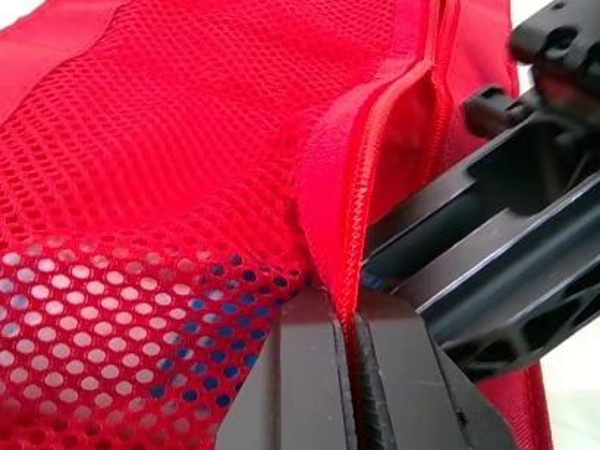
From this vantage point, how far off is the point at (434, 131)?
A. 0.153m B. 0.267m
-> A
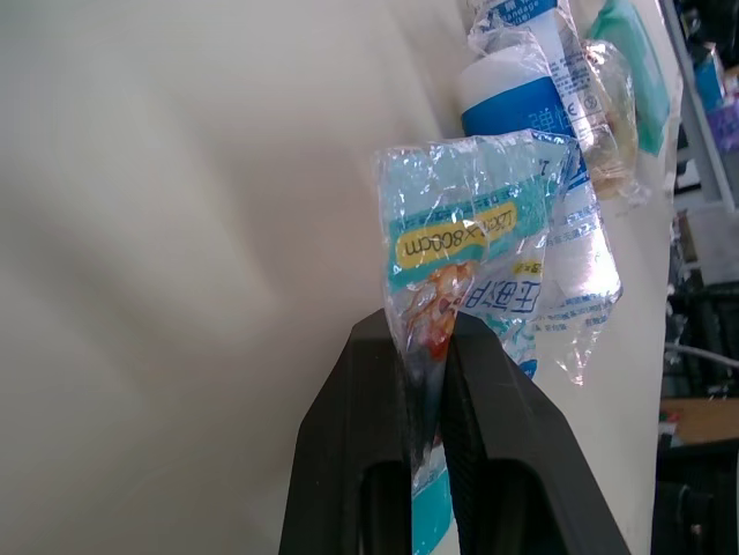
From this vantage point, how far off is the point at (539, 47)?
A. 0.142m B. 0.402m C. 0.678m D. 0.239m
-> A
